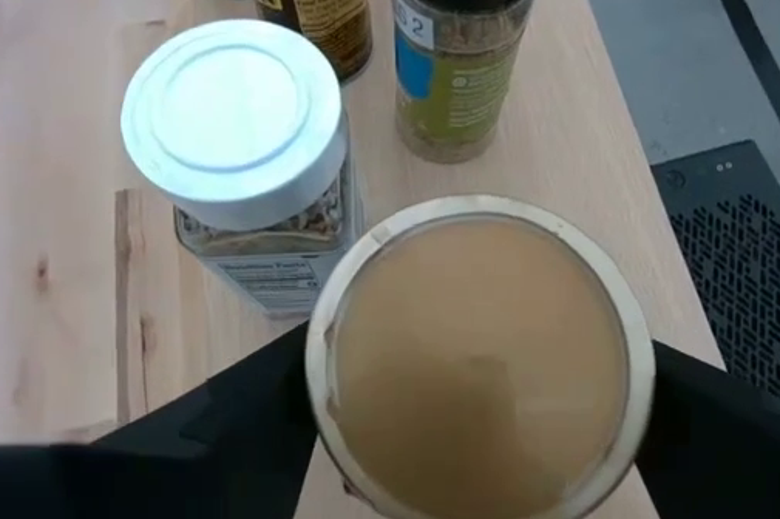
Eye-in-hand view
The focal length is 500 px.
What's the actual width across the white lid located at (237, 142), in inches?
The white lid located at (237, 142): about 1.8 inches.
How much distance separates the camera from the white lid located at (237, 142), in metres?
0.098 metres or so.
